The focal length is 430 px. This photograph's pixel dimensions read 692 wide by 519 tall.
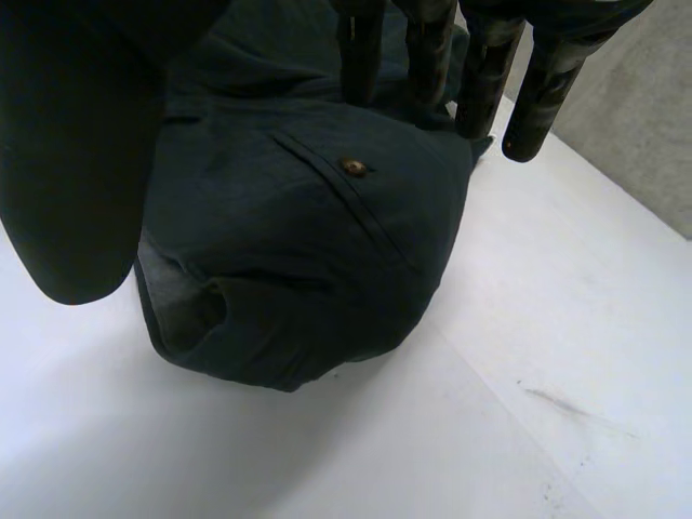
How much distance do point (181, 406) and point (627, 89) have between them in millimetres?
701

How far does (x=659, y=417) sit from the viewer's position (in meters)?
0.27

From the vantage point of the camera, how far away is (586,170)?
60.9 centimetres

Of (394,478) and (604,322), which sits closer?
(394,478)

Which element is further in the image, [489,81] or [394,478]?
[394,478]

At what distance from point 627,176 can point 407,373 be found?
23.24 inches

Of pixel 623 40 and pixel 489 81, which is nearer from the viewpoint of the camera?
pixel 489 81

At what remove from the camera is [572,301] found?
0.33 meters

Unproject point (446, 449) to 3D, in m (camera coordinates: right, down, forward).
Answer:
(0.047, 0.087, 0.191)

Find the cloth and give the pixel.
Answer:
(302, 239)

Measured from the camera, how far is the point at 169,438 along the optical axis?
0.15m

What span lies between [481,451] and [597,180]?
1.755 feet

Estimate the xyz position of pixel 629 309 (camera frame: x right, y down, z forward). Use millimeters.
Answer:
(243, 46, 357)

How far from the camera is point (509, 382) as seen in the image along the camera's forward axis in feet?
0.78

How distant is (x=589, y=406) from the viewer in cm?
25.2

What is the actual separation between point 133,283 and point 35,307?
3.9 cm

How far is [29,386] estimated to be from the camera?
5.83 inches

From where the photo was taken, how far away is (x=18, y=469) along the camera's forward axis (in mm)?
133
